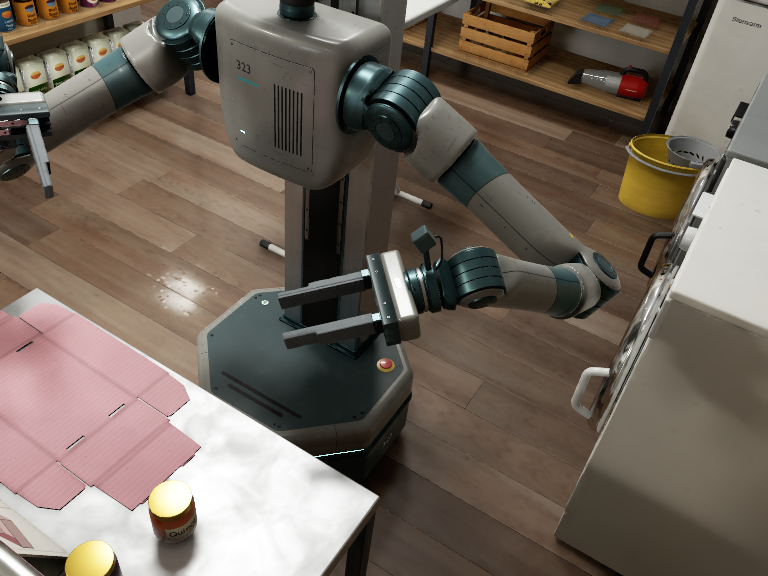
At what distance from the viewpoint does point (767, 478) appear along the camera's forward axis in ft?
4.28

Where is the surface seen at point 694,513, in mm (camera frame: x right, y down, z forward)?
(657, 477, 1449)

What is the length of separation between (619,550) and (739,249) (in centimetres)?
78.2

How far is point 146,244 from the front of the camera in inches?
98.24

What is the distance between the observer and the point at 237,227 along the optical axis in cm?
262.4

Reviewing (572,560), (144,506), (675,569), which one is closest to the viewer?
(144,506)

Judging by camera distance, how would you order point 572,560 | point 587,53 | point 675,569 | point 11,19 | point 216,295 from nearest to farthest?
point 675,569, point 572,560, point 216,295, point 11,19, point 587,53

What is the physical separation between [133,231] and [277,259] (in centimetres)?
55.4

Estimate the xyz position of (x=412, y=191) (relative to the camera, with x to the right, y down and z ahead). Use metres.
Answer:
(0.122, -0.414, 2.934)

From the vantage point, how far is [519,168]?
3168 millimetres

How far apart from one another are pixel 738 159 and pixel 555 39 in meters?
2.56

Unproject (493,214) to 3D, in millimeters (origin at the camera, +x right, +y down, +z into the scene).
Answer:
(184, -123, 1149)

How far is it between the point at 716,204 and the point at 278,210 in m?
1.72

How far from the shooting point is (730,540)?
56.51 inches

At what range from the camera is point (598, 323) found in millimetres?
2403

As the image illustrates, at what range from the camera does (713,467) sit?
1.36 meters

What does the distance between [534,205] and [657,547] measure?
91.8 centimetres

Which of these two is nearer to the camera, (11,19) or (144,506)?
(144,506)

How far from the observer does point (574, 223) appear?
112.85 inches

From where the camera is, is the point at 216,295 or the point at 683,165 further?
the point at 683,165

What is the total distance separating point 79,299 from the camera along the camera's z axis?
7.379ft

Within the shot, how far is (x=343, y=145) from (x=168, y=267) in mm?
1376

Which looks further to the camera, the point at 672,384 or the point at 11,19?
the point at 11,19
